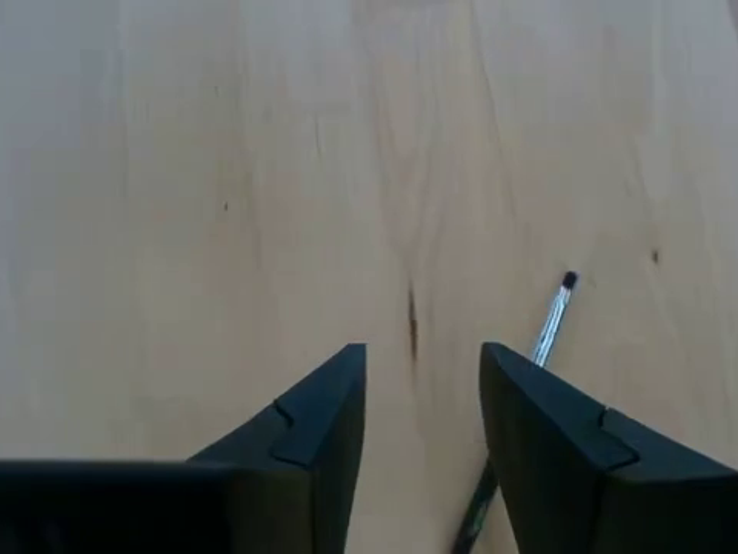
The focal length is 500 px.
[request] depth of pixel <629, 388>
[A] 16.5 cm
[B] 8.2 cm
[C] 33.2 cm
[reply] [A] 16.5 cm
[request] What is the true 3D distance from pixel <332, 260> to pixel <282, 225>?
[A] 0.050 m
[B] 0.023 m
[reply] [B] 0.023 m
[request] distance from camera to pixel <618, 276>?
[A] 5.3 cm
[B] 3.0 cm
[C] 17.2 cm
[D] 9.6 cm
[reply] [C] 17.2 cm
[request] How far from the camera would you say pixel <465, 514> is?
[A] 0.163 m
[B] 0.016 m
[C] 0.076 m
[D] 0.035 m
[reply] [A] 0.163 m
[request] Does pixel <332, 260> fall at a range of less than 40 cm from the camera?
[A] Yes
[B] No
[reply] [A] Yes
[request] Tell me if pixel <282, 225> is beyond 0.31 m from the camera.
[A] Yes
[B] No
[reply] [B] No
